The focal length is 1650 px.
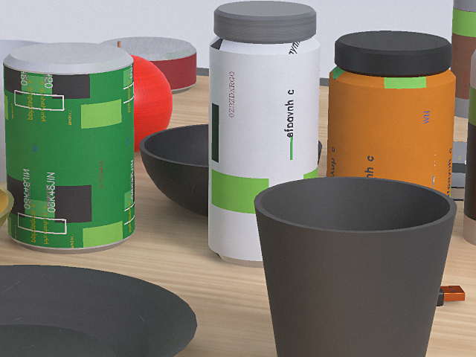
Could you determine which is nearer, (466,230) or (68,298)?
(68,298)

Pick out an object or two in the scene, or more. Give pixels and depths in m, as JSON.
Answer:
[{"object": "jar", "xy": [392, 108], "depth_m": 0.901}]

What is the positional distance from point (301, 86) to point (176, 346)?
0.206m

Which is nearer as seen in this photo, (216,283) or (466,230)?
(216,283)

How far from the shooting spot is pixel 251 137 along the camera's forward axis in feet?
2.935

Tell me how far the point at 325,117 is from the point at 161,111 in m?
0.183

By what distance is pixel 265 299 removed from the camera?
869 millimetres

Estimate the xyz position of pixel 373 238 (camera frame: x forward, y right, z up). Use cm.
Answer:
(69.6, 5.7, -2.5)

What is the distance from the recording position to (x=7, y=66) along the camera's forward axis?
92.8 centimetres

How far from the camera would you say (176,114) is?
4.200ft

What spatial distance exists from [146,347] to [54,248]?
0.181 m

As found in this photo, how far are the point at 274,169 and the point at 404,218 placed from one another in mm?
142

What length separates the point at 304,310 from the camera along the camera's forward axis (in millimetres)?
718

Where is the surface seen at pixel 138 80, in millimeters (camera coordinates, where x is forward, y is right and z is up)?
(1130, -68, 67)

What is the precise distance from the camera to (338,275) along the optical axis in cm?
70.4

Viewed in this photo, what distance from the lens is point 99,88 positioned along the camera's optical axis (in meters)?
0.917

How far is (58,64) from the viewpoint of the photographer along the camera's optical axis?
91.1 cm
